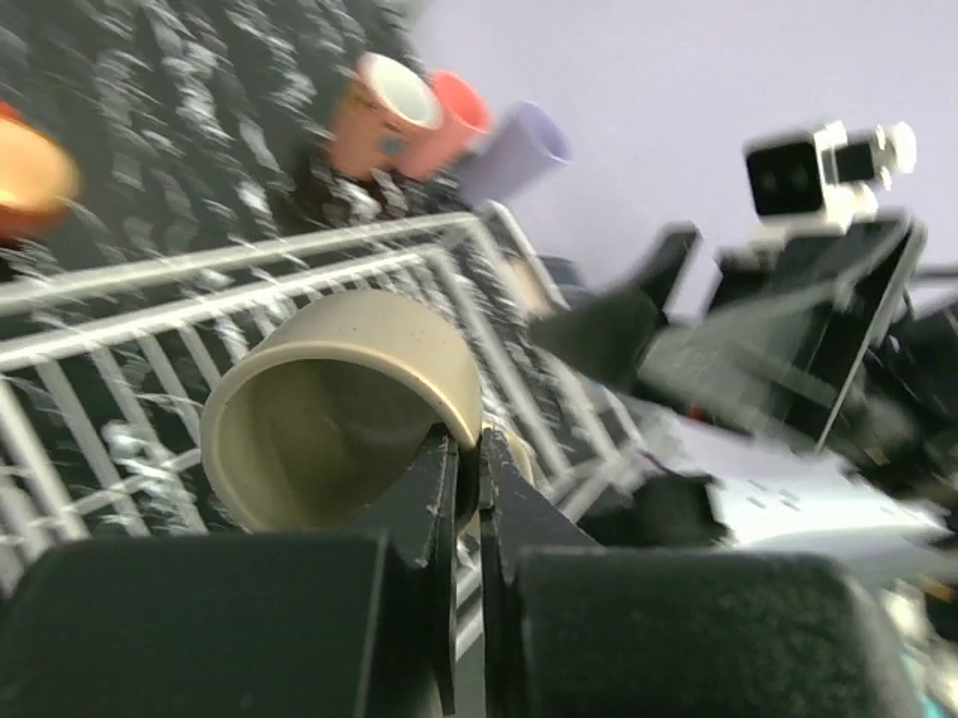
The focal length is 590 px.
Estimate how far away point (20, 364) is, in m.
0.335
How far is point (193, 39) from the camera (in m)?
0.538
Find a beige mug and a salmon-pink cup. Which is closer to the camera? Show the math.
Beige mug: at (321, 418), depth ≈ 17.6 cm
Salmon-pink cup: at (391, 108), depth ≈ 52.9 cm
Compare the depths: 17.6 < 52.9
Answer: beige mug
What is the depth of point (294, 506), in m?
0.159
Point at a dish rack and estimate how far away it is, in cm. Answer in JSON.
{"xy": [114, 352], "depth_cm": 37.4}
